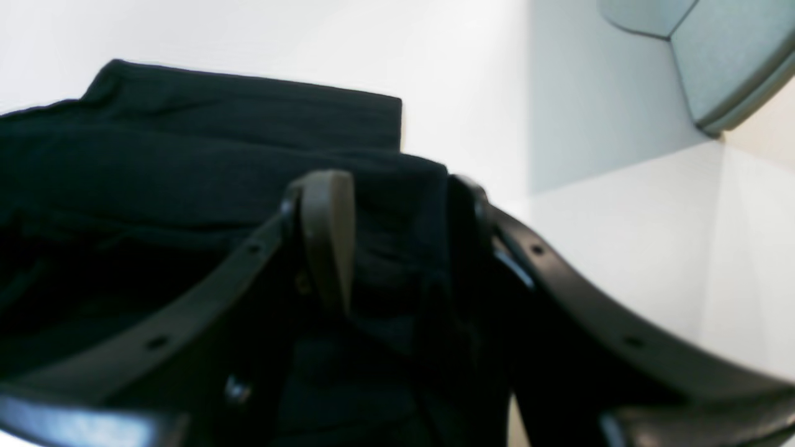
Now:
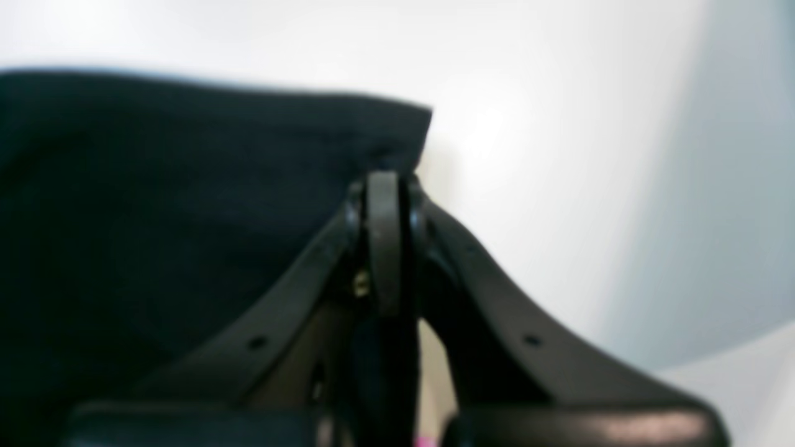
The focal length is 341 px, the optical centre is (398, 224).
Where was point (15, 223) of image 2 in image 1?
[169, 131]
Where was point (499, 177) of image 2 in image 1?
[441, 95]
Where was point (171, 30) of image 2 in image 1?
[253, 47]
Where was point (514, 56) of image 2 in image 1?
[435, 42]
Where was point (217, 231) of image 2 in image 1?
[283, 125]
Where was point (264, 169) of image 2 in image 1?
[307, 96]
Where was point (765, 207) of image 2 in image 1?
[613, 96]
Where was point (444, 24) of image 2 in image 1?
[394, 33]
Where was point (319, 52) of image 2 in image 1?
[330, 49]
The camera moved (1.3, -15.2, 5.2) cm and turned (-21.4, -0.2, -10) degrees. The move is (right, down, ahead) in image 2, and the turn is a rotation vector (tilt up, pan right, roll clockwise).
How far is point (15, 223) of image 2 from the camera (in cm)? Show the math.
Match in image 1: (169, 131)
Lens distortion: too large to triangulate
Depth ~ 11.7 cm
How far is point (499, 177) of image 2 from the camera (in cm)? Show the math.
Match in image 1: (441, 95)
Lens distortion: small
Without the rotation = (441, 95) rotated by (21.4, 0.2, 10) degrees = (494, -70)
Shift in y = -70 - 177 = -247 px
Pixels from centre = -70 - 224 = -294 px
Depth = (focal length * move down - pixels from centre * move ahead) / shift = (341 * (-15.2) - (-294) * 5.2) / (-247) = (-5183.2 - (-1528.8)) / (-247) = -3654.4 / (-247) = 14.8 cm
